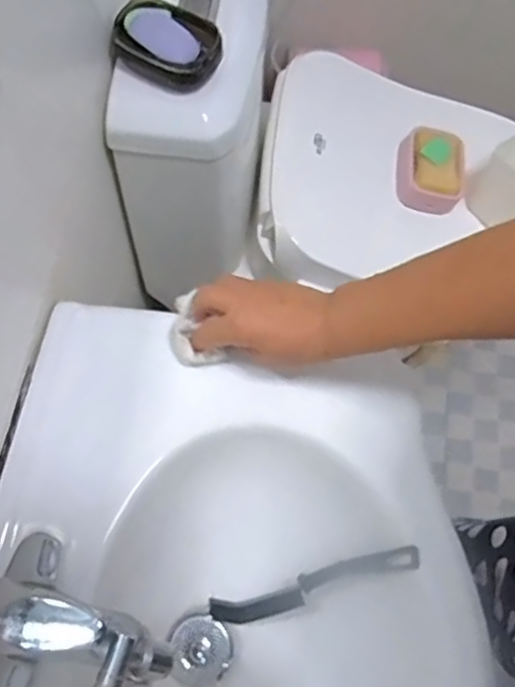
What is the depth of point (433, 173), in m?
0.90
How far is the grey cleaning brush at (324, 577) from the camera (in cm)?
54.5
